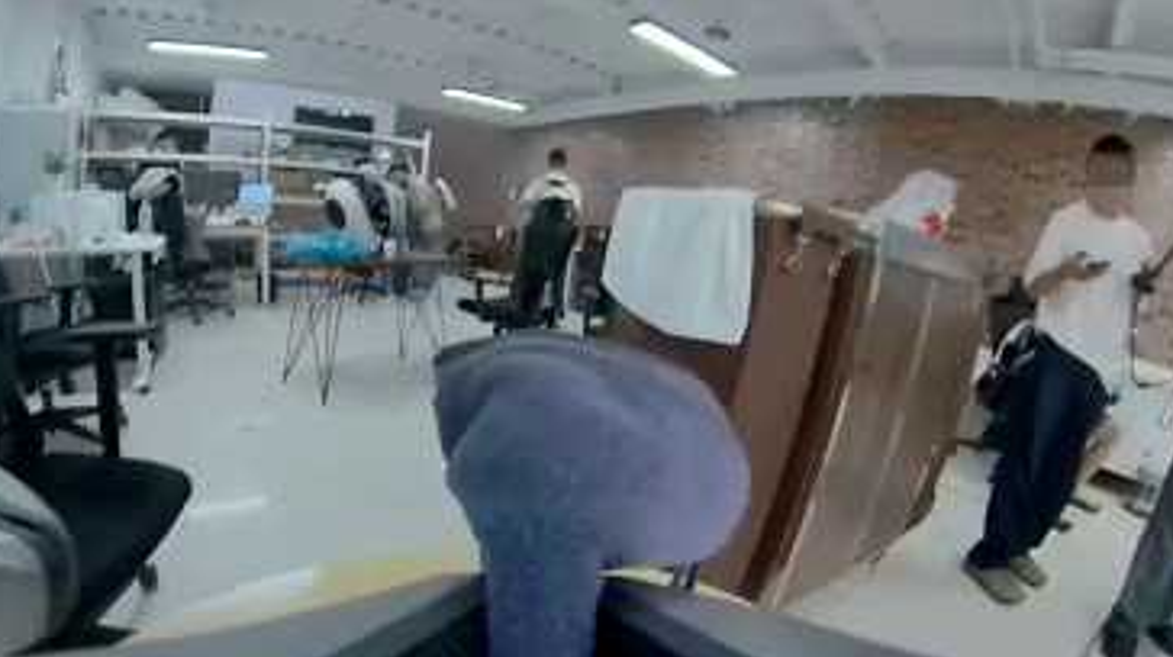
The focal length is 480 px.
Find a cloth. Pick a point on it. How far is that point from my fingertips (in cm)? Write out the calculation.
Where the fingertips would meet: pixel (518, 565), depth ≈ 10.7 cm
Cloth: pixel (678, 265), depth ≈ 77.4 cm
Forward = object depth - fingertip depth = 77.4 - 10.7 = 66.7 cm
Right of the fingertips ≈ 21.9 cm
Down from the fingertips ≈ -17.1 cm
Distance = √(forward² + right² + down²) = √(66.7² + 21.9² + (-17.1)²) = 72.3 cm
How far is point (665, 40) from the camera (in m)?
3.221
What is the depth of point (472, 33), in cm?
435.3
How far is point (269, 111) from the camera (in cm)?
477.8
